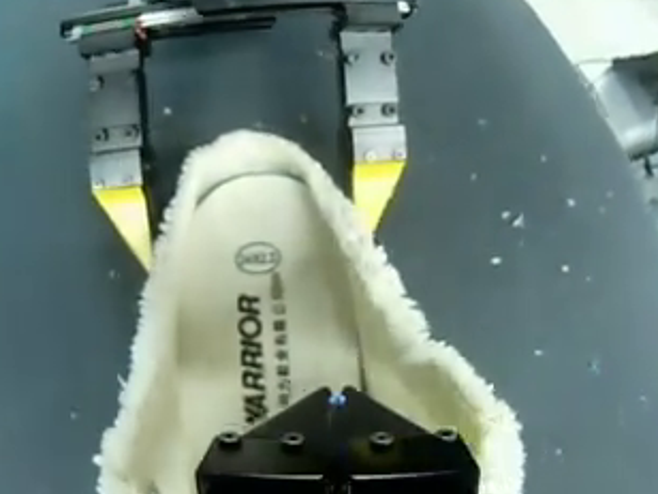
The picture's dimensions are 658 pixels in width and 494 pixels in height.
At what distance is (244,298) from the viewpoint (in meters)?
0.160

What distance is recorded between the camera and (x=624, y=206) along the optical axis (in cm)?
22.2

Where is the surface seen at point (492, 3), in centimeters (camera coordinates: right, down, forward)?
(11.2, -16.7, 26.4)

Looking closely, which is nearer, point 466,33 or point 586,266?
point 586,266

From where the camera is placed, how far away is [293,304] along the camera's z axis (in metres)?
0.159

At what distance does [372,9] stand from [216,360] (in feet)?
0.448

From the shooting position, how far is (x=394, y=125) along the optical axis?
16.3cm

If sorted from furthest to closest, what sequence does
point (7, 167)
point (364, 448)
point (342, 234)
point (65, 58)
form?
1. point (65, 58)
2. point (7, 167)
3. point (342, 234)
4. point (364, 448)

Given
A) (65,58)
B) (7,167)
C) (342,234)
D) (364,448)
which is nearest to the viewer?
(364,448)

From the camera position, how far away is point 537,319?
197 mm

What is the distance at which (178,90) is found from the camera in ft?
0.717

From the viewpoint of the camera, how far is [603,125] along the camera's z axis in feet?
0.786

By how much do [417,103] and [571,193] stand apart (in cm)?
9.8

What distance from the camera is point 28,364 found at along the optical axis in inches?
6.68

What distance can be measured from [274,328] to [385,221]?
0.078 m

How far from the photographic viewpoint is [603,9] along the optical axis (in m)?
1.358

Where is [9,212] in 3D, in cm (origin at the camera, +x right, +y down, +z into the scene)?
(-16.5, -1.6, 19.0)

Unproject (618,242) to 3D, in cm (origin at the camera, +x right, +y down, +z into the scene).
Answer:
(16.0, -0.1, 21.4)

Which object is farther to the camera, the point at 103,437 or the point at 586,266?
the point at 586,266

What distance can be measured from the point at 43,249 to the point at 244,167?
4.39 inches

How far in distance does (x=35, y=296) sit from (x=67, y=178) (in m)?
0.061

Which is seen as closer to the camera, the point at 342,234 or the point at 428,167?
the point at 342,234

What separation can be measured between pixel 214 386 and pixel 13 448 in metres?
0.117
